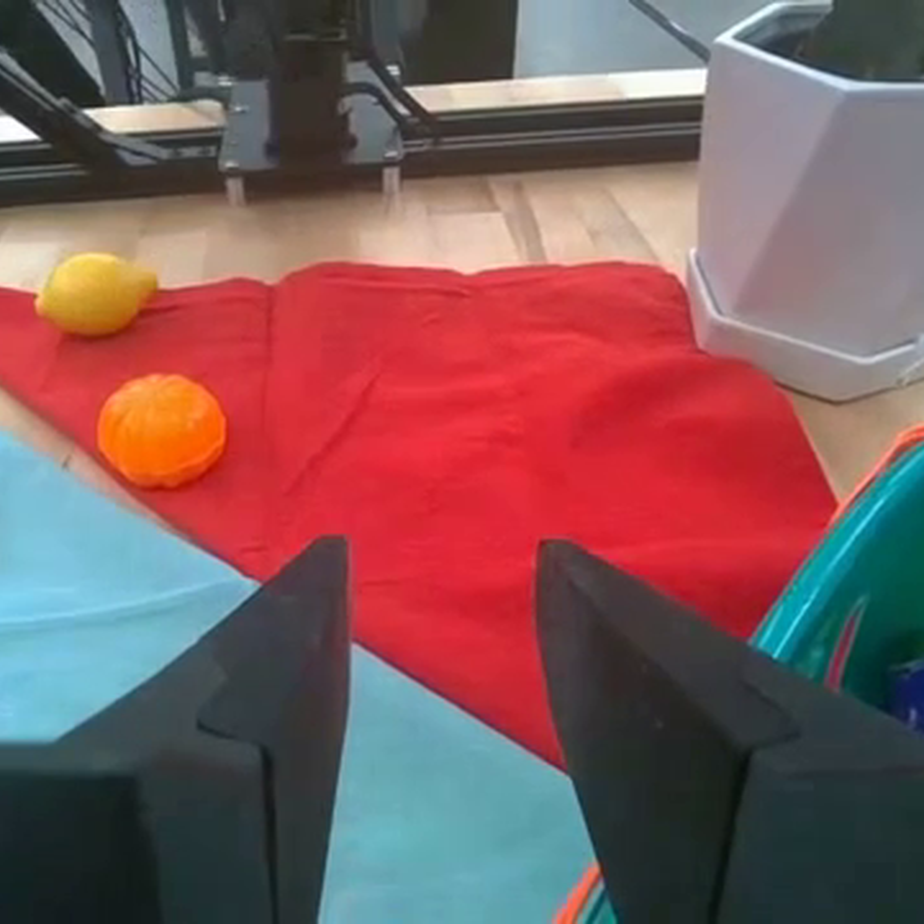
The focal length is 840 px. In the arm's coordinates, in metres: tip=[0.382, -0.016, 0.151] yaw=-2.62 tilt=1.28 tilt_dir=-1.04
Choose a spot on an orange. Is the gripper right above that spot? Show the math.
Orange: at (160, 414)
Spot straight below the gripper: below the image
Gap right in the image ≈ -0.098 m
Gap up in the image ≈ 0.212 m
Image right, in the arm's axes = (cos(yaw), sin(yaw)) = (cos(-2.62), sin(-2.62)) = (-0.867, -0.498)
Image up, in the arm's axes = (-sin(yaw), cos(yaw)) = (0.498, -0.867)
Move = gap right × image right + gap up × image up = -0.098 × (-0.867, -0.498) + 0.212 × (0.498, -0.867) = (0.191, -0.135) m
Goal = tip + move = (0.382, -0.016) + (0.191, -0.135) = (0.573, -0.151) m
Distance to move = √(0.191² + (-0.135)²) = 0.234 m
Lined up (within 0.02 m)? 0.234 ≥ 0.02, so no
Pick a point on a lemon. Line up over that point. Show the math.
Lemon: at (91, 299)
Spot straight below the gripper: below the image
Gap right in the image ≈ -0.153 m
Gap up in the image ≈ 0.313 m
Image right, in the arm's axes = (cos(yaw), sin(yaw)) = (cos(-2.62), sin(-2.62)) = (-0.867, -0.498)
Image up, in the arm's axes = (-sin(yaw), cos(yaw)) = (0.498, -0.867)
Move = gap right × image right + gap up × image up = -0.153 × (-0.867, -0.498) + 0.313 × (0.498, -0.867) = (0.289, -0.195) m
Goal = tip + move = (0.382, -0.016) + (0.289, -0.195) = (0.671, -0.211) m
Distance to move = √(0.289² + (-0.195)²) = 0.349 m
Lined up to begin with (within 0.02 m)? 0.349 ≥ 0.02, so no
